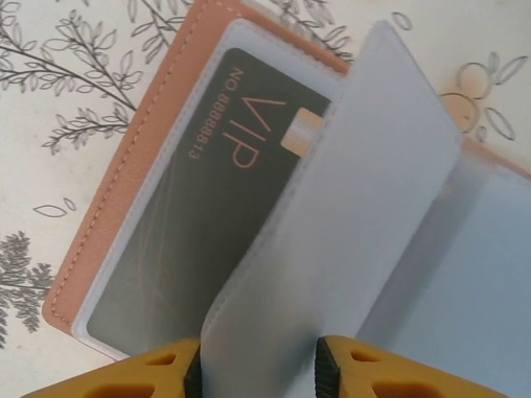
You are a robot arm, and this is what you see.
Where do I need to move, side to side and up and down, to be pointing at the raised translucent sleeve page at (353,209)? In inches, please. 0.8 inches to the right and 1.3 inches up.
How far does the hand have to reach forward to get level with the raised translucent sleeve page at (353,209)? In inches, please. 0.4 inches.
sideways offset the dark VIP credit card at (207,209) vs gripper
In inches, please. 0.6 inches to the left.
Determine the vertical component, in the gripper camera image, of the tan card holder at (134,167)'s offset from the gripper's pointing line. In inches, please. 1.2 inches up.
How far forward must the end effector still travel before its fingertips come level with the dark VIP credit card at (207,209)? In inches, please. 1.1 inches.
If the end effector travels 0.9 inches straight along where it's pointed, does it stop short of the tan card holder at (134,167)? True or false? True.
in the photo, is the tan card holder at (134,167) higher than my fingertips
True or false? True.
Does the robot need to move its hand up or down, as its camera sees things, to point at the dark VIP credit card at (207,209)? Up.
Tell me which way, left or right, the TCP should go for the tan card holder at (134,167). Left.
